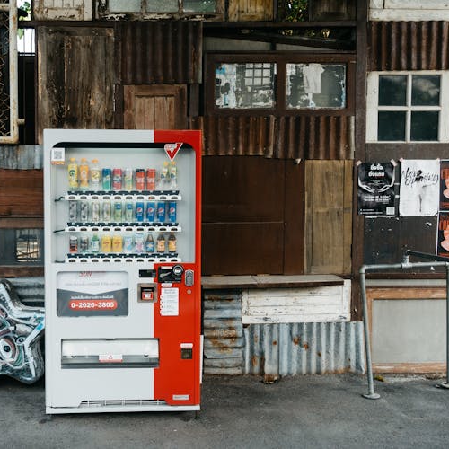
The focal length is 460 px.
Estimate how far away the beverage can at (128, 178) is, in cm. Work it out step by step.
Opposite edges: (128, 168), (128, 191)
True size ≈ 22.0 cm
Size in pixels = 191 − 168 = 23 px
Depth = focal length × true size / size in pixels = 460 × 22.0 / 23 = 440.0 cm
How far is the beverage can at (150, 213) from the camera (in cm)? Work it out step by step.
Opposite edges: (151, 201), (149, 222)
True size ≈ 19.8 cm
Size in pixels = √((151 − 149)² + (222 − 201)²) = 21 px
Depth = focal length × true size / size in pixels = 460 × 19.8 / 21 = 433.7 cm
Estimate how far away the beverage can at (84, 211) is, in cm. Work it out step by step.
Opposite edges: (85, 200), (83, 223)
True size ≈ 21.8 cm
Size in pixels = √((85 − 83)² + (223 − 200)²) = 23 px
Depth = focal length × true size / size in pixels = 460 × 21.8 / 23 = 436.0 cm
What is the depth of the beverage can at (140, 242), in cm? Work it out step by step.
Opposite edges: (139, 232), (139, 253)
True size ≈ 20.7 cm
Size in pixels = 253 − 232 = 21 px
Depth = focal length × true size / size in pixels = 460 × 20.7 / 21 = 453.4 cm
